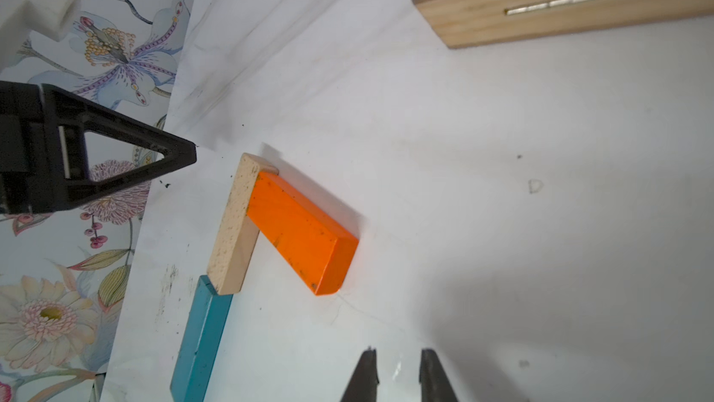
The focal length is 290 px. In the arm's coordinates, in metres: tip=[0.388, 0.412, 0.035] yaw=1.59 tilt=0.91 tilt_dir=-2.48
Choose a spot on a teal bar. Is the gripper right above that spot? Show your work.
Teal bar: pixel (209, 305)
Spot straight below the gripper: (423, 358)
Error right in the image ≈ -0.164 m
Error up in the image ≈ 0.008 m
Image right, in the arm's axes = (cos(yaw), sin(yaw)) = (cos(1.59), sin(1.59)) = (-0.019, 1.000)
Image up, in the arm's axes = (-sin(yaw), cos(yaw)) = (-1.000, -0.019)
Move = error right × image right + error up × image up = -0.164 × (-0.019, 1.000) + 0.008 × (-1.000, -0.019) = (-0.005, -0.164) m
Target = tip + move = (0.388, 0.412) + (-0.005, -0.164) = (0.383, 0.248) m
Length of the move = √((-0.005)² + (-0.164)²) = 0.164 m
Lined up (within 0.02 m)? 0.164 ≥ 0.02, so no
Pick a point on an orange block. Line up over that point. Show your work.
Orange block: pixel (317, 246)
Spot straight below the gripper: (423, 358)
Error right in the image ≈ -0.046 m
Error up in the image ≈ 0.040 m
Image right, in the arm's axes = (cos(yaw), sin(yaw)) = (cos(1.59), sin(1.59)) = (-0.019, 1.000)
Image up, in the arm's axes = (-sin(yaw), cos(yaw)) = (-1.000, -0.019)
Move = error right × image right + error up × image up = -0.046 × (-0.019, 1.000) + 0.040 × (-1.000, -0.019) = (-0.039, -0.047) m
Target = tip + move = (0.388, 0.412) + (-0.039, -0.047) = (0.349, 0.365) m
Length of the move = √((-0.039)² + (-0.047)²) = 0.061 m
Lined up to begin with (within 0.02 m)? 0.061 ≥ 0.02, so no
